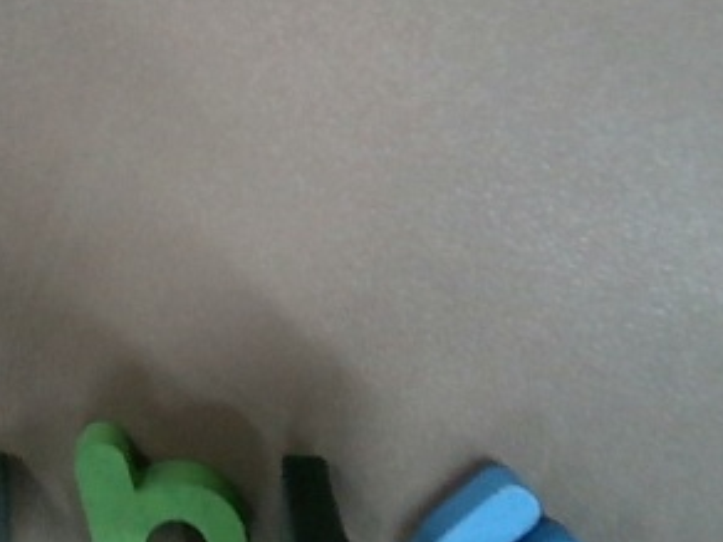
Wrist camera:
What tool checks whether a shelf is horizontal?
A spirit level
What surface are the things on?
They are on a plain, slightly shiny greyish-brown surface.
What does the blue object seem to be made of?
It seems to be made of painted wood or a similar solid material.
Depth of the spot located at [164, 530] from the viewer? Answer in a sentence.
The scene depth at the spot located at [164, 530] is 15.6 cm.
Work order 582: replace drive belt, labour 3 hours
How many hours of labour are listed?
The work order lists 3 hours of labour.
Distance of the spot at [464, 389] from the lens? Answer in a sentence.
The distance between the lens and the spot at [464, 389] is 16.1 cm.
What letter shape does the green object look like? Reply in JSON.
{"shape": "lowercase h or b"}
